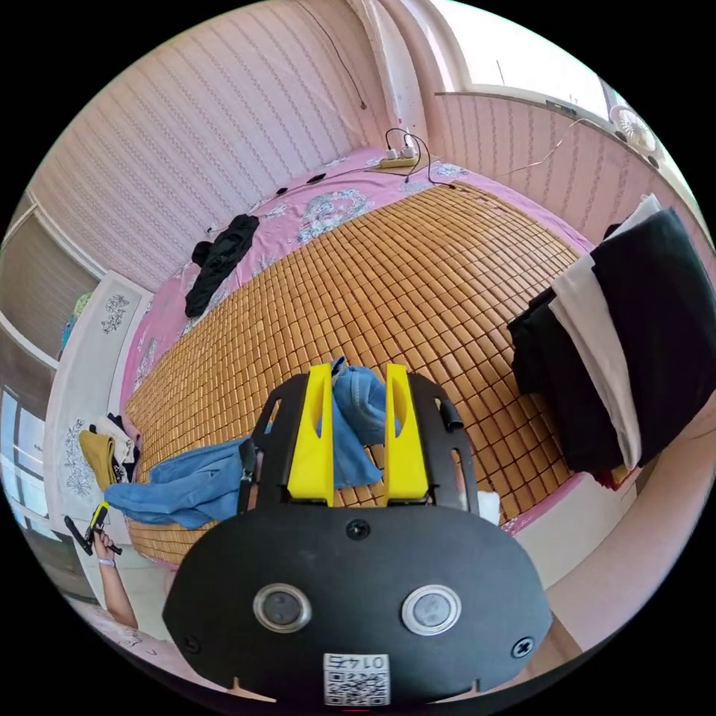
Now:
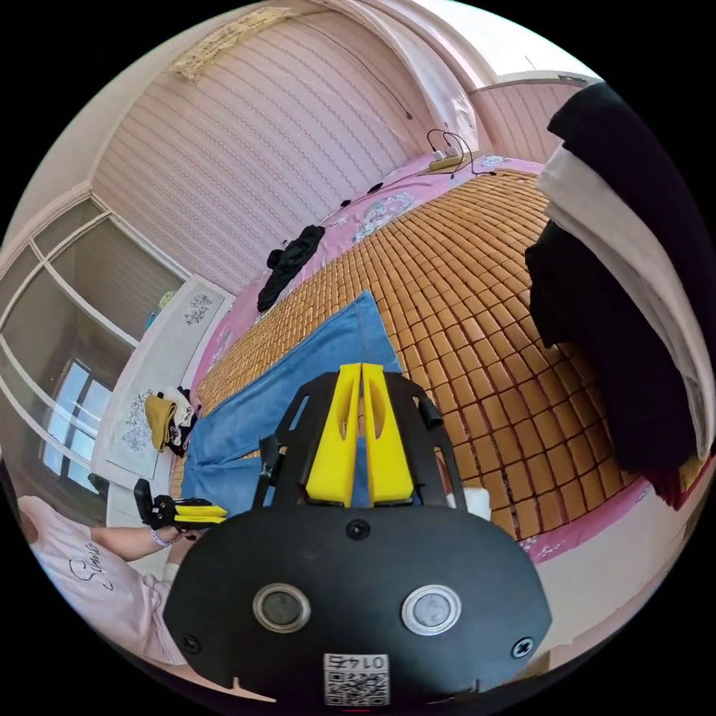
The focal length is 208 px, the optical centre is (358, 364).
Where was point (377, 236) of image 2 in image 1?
[328, 239]
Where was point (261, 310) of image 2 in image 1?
[191, 316]
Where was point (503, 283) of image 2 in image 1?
[474, 320]
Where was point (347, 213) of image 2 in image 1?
[284, 203]
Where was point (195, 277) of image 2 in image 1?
[110, 274]
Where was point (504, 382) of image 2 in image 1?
[481, 412]
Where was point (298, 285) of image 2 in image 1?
[236, 288]
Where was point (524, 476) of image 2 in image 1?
[502, 479]
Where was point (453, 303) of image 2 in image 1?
[431, 337]
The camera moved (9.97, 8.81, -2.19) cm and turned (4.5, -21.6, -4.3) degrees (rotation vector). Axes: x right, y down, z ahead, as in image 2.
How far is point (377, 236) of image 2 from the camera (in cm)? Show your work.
In image 1: (328, 239)
Lens distortion: too large to triangulate
Depth by eye ≈ 61.9 cm
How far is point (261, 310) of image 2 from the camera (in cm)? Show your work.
In image 1: (191, 316)
Lens distortion: too large to triangulate
Depth by eye ≈ 96.3 cm
